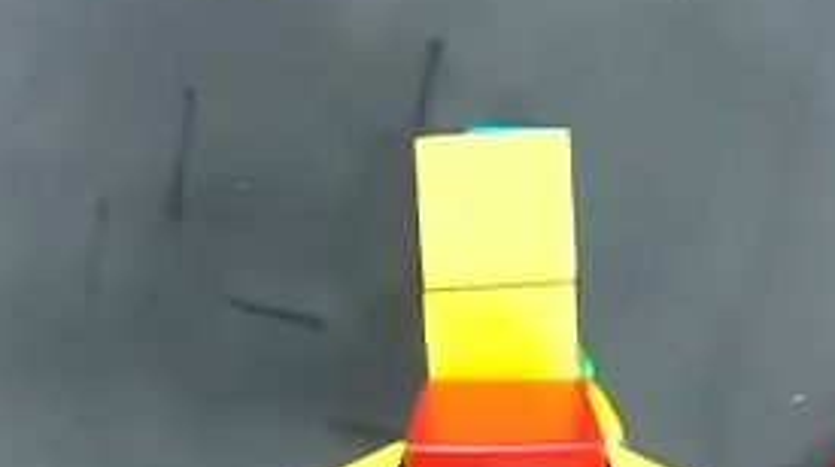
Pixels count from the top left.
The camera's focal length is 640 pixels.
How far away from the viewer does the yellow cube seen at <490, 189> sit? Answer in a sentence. I'd say 12.5 cm.
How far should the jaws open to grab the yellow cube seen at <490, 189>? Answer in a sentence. I'd estimate 3.0 cm.
